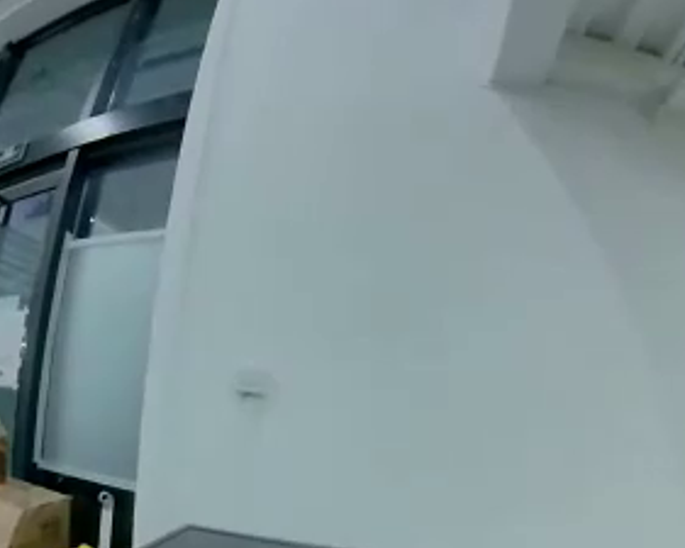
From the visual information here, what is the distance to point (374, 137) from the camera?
1.379m

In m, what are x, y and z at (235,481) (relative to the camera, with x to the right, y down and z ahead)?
(-0.310, 0.614, 0.952)

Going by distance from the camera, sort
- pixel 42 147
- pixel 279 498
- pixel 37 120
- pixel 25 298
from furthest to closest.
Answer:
pixel 37 120
pixel 42 147
pixel 25 298
pixel 279 498

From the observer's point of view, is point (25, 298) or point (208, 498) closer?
point (208, 498)

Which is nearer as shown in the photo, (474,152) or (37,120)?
(474,152)

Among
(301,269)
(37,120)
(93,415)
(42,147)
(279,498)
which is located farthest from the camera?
(37,120)

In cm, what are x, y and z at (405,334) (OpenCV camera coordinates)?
(19.0, 17.3, 110.2)

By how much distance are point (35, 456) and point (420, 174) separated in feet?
7.219

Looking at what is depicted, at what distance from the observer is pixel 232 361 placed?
110.2 cm

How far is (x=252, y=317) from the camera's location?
1.154 m

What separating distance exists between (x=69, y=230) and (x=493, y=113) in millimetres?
2175

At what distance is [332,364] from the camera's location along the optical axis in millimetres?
1081

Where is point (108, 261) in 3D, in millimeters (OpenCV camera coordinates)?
(-1201, -126, 1731)

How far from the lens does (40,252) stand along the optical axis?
1829 millimetres

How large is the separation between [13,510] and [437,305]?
1670 mm

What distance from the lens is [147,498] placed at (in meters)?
0.921

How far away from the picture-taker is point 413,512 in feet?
2.960

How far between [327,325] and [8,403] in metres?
1.885

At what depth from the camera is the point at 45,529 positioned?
0.878m

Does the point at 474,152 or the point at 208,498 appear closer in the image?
the point at 208,498

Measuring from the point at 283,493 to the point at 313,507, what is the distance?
98mm

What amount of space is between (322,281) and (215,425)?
0.567m

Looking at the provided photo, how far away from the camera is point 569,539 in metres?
0.850
